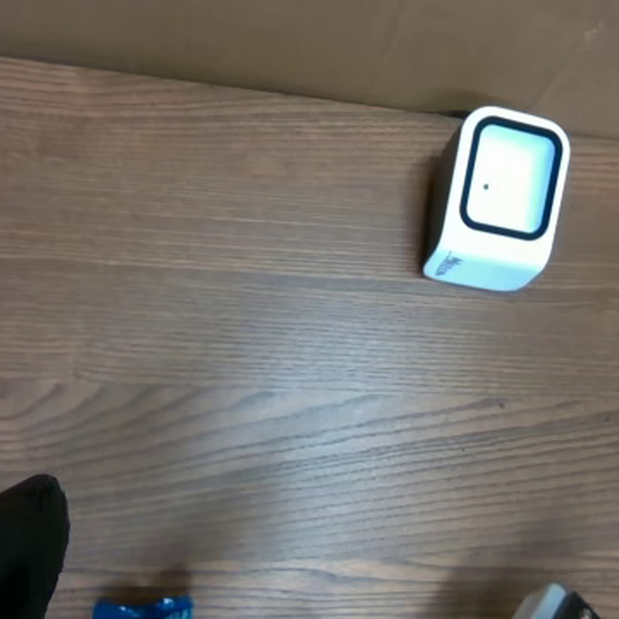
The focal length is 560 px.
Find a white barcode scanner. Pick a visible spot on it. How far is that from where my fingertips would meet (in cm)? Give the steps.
Where the fingertips would meet: pixel (347, 508), depth ≈ 9.5 cm
White barcode scanner: pixel (506, 155), depth ≈ 41.6 cm
Forward = object depth − fingertip depth = 41.6 − 9.5 = 32.1 cm
Right of the fingertips ≈ 11.5 cm
Down from the fingertips ≈ -14.9 cm
Distance = √(forward² + right² + down²) = √(32.1² + 11.5² + (-14.9)²) = 37.2 cm
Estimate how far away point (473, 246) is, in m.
0.416
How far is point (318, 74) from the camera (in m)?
0.467
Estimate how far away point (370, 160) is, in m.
0.484
